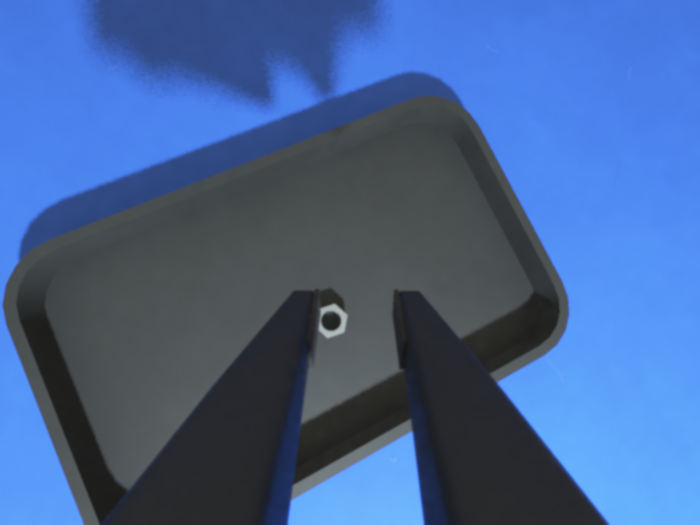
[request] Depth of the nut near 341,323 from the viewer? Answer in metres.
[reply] 0.20 metres.
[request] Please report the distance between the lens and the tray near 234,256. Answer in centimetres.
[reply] 21 centimetres.
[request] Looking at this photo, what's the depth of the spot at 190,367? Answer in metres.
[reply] 0.19 metres.
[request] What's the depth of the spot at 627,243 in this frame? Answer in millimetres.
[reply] 241 millimetres.
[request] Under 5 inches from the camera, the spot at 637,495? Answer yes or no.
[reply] No.
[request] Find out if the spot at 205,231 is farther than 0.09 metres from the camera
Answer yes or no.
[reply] Yes.
